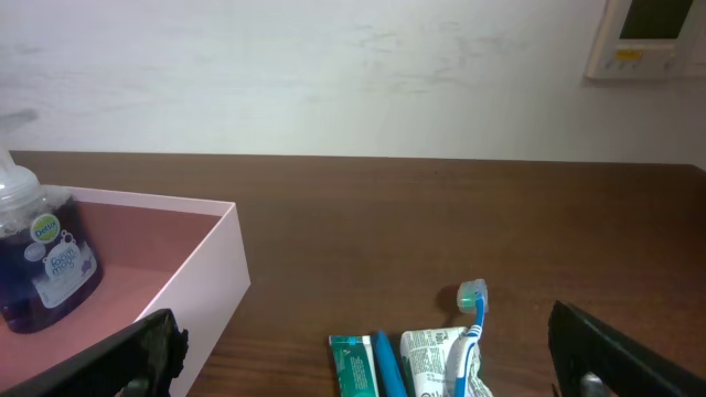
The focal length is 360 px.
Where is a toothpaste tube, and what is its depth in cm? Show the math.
Pixel: (351, 347)
Opposite edges: (337, 368), (373, 363)
Size in pixels = √((373 − 337)² + (368 − 363)²) = 36 px
Actual size ≈ 2.6 cm
Distance = focal length × actual size / size in pixels = 360 × 2.6 / 36 = 26.0 cm
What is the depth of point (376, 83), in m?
0.568
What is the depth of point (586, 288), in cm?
34.7
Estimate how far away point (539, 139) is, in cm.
60.1
